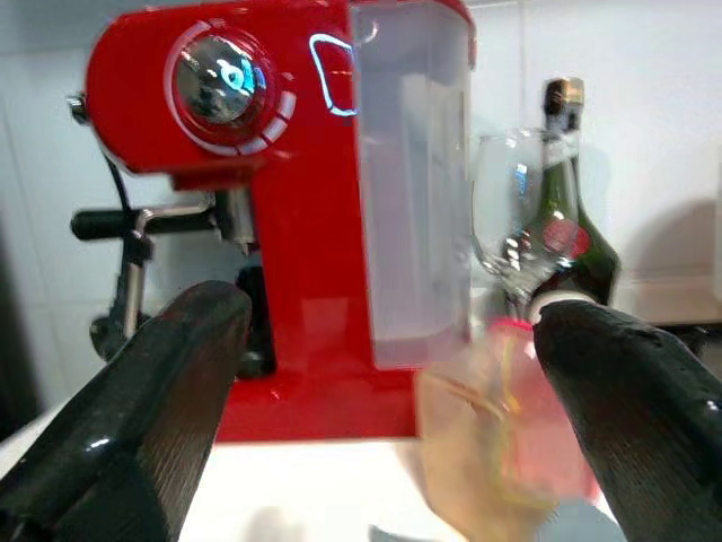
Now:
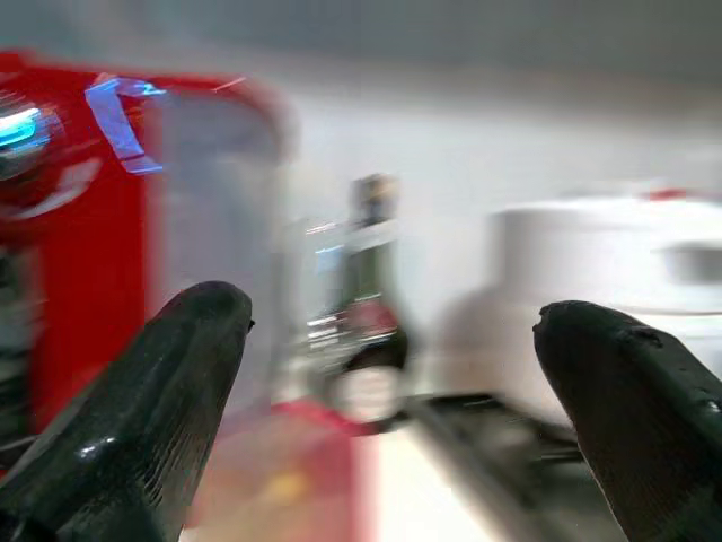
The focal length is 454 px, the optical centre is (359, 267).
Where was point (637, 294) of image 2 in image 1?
out of view
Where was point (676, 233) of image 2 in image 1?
out of view
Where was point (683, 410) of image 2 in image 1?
on the gripper
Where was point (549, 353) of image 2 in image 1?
on the gripper
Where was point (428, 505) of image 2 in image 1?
hidden
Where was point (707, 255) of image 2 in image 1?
out of view
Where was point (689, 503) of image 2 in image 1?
on the gripper
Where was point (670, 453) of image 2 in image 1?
on the gripper
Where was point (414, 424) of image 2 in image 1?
hidden
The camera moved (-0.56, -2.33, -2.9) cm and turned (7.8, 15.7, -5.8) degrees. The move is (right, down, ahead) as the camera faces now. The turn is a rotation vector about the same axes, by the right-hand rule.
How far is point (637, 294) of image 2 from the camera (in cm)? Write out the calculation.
Match in image 1: out of view, so can't triangulate
Estimated depth ≈ 30.7 cm
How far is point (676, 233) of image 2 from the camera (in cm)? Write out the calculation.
Match in image 1: out of view, so can't triangulate
Estimated depth ≈ 29.7 cm
